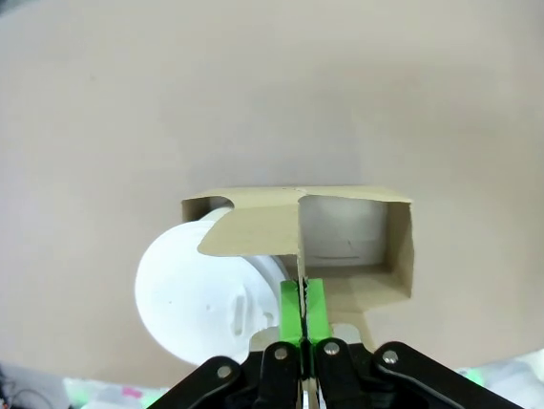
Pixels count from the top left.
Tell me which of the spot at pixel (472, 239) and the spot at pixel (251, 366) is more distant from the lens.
the spot at pixel (472, 239)
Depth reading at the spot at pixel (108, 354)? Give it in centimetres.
42.5 cm
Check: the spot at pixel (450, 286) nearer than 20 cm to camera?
no
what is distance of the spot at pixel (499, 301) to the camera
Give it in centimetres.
39.7 cm
